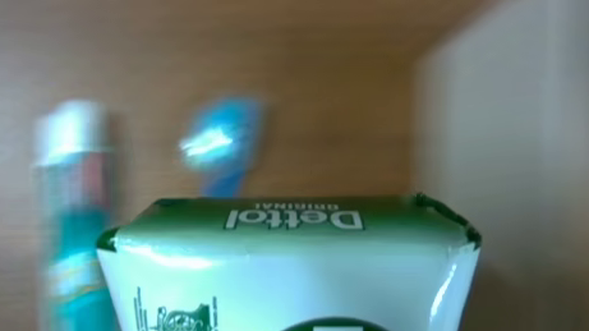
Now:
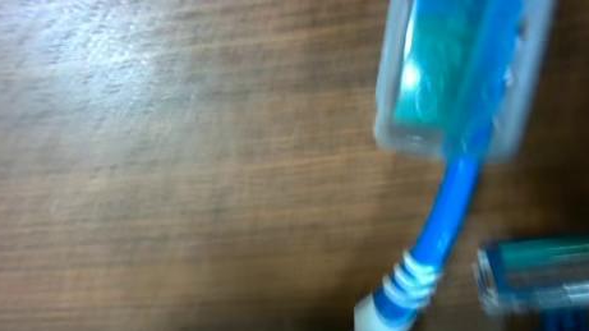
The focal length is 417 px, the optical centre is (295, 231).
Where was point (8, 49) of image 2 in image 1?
[29, 120]
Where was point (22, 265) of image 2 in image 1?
out of view
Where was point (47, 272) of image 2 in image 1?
[13, 233]
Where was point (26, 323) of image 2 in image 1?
out of view
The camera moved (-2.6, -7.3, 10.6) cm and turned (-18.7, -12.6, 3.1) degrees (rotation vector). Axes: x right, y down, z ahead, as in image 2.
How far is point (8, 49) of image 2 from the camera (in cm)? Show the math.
Match in image 1: (29, 120)
Lens distortion: small
With the camera's turn undone = (29, 120) rotated by (18.7, 12.6, -3.1) degrees = (108, -9)
Parallax in x = 108 - 8 = 100 px
Pixels from centre = 108 - 295 = -187 px
Depth = (focal length * move right - pixels from centre * move ahead) / parallax = (417 * (-2.6) - (-187) * 10.6) / 100 = (-1084.2 - (-1982.2)) / 100 = 898 / 100 = 9.0 cm
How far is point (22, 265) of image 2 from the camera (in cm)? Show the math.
Match in image 1: out of view, so can't triangulate
Estimated depth ≈ 11.1 cm
